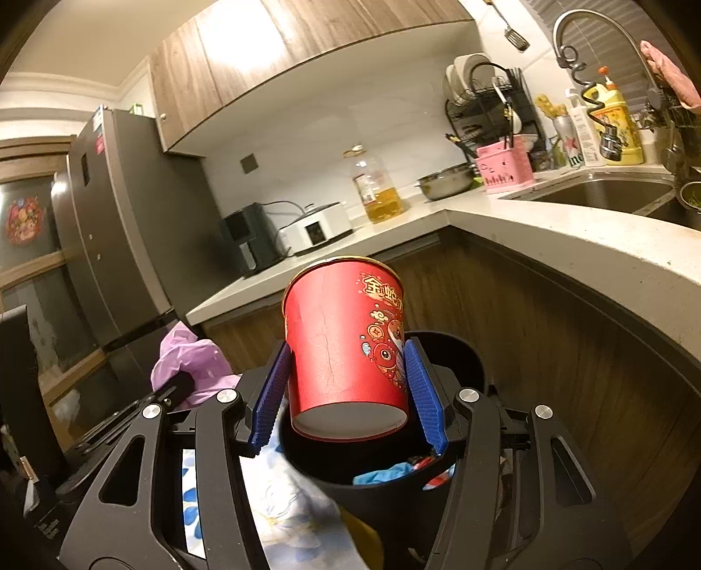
The image puts the point at [359, 161] at a depth of one hundred one centimetres.
The image puts the point at [316, 112] at a depth of one hundred fifteen centimetres.
Measured from the camera, the farther of the point at [575, 282] and the point at [532, 161] is the point at [532, 161].
